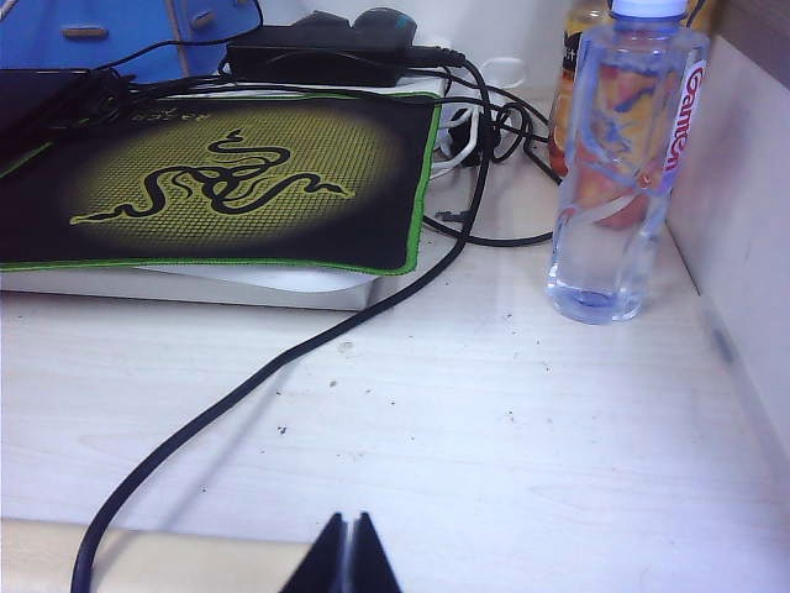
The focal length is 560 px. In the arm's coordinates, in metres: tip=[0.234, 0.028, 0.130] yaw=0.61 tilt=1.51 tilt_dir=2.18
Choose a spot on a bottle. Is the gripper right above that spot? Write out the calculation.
Bottle: pixel (623, 162)
Where the gripper would land: below the picture
Gap right in the picture: about 0.113 m
Gap up in the picture: about 0.211 m
Picture right, in the arm's axes = (cos(yaw), sin(yaw)) = (cos(0.61), sin(0.61)) = (0.820, 0.573)
Picture up, in the arm's axes = (-sin(yaw), cos(yaw)) = (-0.573, 0.820)
Move = gap right * picture right + gap up * picture up = 0.113 * (0.820, 0.573) + 0.211 * (-0.573, 0.820) = (-0.028, 0.238) m
Goal = tip + move = (0.234, 0.028) + (-0.028, 0.238) = (0.206, 0.266) m
Length of the move = sqrt((-0.028)^2 + 0.238^2) = 0.240 m
Lined up (within 0.02 m)? 0.240 >= 0.02, so no
